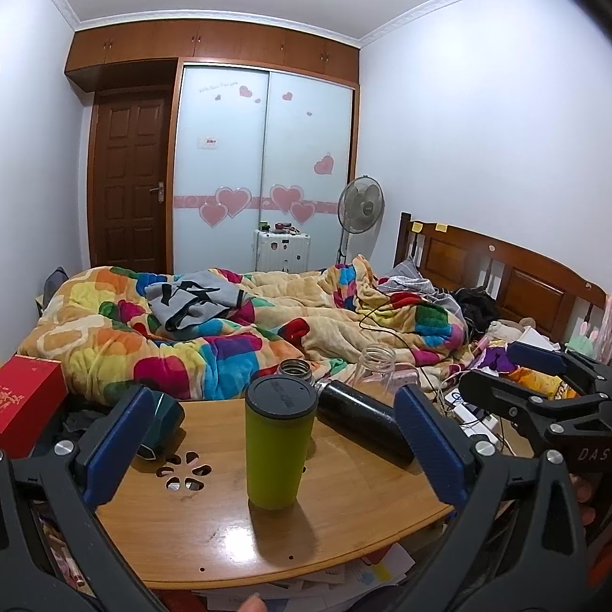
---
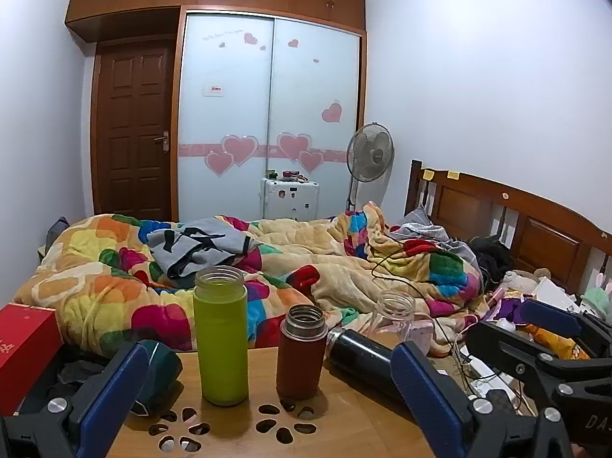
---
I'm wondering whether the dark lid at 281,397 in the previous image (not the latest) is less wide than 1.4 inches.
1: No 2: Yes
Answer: 1: No
